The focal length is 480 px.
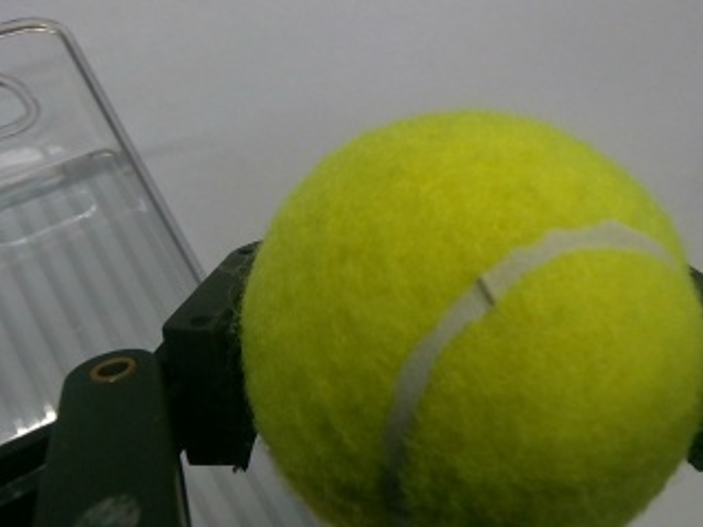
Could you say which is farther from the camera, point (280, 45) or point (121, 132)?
point (280, 45)

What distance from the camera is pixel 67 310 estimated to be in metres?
0.21

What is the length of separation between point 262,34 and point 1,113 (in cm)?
13.1

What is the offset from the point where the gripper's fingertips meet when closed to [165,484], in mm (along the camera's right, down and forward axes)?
(-40, 21, -59)

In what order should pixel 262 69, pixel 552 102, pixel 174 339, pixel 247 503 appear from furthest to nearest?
1. pixel 552 102
2. pixel 262 69
3. pixel 247 503
4. pixel 174 339

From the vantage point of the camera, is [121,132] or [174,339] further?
[121,132]

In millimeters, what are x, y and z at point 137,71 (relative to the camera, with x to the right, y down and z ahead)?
(-109, -98, 254)

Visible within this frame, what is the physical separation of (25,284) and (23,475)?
0.568ft

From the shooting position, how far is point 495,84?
28.4 centimetres

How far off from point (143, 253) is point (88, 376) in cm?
16.2

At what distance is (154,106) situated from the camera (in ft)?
0.81

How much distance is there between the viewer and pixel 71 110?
240mm

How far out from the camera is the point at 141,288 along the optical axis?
0.22 m

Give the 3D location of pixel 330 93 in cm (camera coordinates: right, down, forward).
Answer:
(-1.1, -9.4, 26.5)

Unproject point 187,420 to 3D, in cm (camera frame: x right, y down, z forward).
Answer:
(-2.5, 2.5, 7.7)

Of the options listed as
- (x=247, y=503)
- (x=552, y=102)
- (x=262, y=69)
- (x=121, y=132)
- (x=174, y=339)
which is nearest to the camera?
(x=174, y=339)

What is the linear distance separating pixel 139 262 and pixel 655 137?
31.0 cm

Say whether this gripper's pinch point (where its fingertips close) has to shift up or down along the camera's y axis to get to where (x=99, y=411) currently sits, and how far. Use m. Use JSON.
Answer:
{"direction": "down", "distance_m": 0.017}

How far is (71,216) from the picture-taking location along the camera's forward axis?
0.733ft

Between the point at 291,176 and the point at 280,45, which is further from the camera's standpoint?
the point at 280,45

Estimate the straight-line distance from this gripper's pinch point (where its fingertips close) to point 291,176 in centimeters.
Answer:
15.2

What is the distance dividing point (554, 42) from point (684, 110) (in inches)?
3.97

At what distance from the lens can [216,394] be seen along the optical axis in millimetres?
74

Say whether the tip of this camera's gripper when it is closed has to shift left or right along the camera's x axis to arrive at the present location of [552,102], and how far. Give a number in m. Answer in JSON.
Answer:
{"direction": "right", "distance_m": 0.106}

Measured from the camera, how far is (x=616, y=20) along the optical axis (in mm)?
318

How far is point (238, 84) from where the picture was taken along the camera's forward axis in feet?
0.85

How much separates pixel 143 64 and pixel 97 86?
2.5 cm
